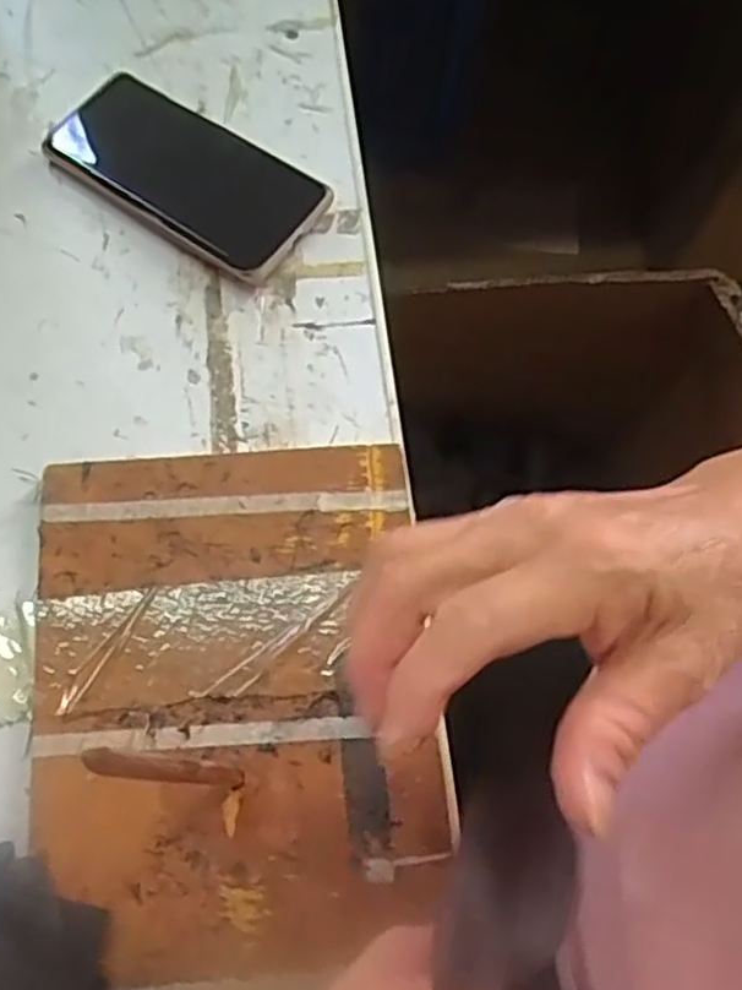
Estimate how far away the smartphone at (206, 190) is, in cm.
46.8
